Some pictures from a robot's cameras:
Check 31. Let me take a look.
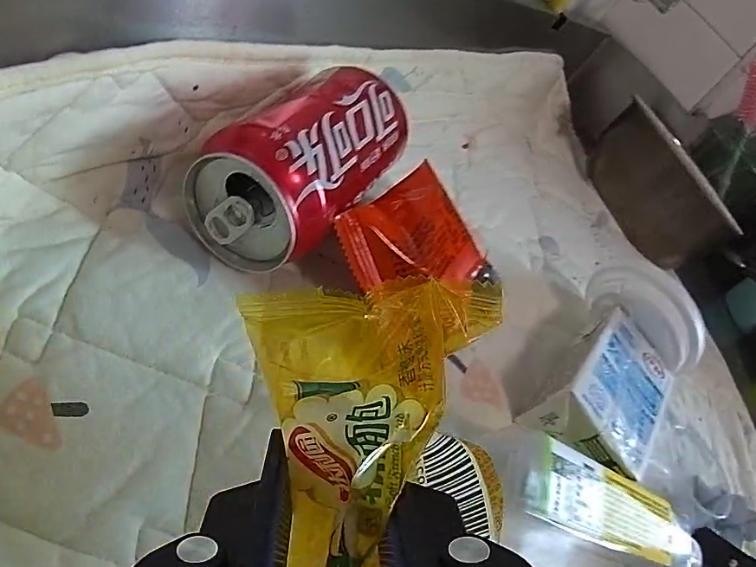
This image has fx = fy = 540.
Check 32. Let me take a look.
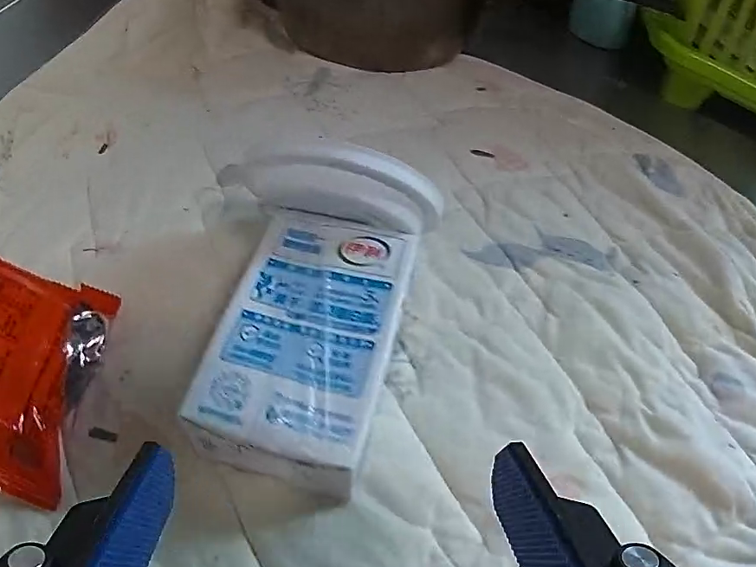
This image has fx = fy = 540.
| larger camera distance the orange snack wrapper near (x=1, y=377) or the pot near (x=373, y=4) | The pot |
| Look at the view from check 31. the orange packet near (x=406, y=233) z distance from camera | 236mm |
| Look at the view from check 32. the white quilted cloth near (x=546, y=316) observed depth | 250mm |
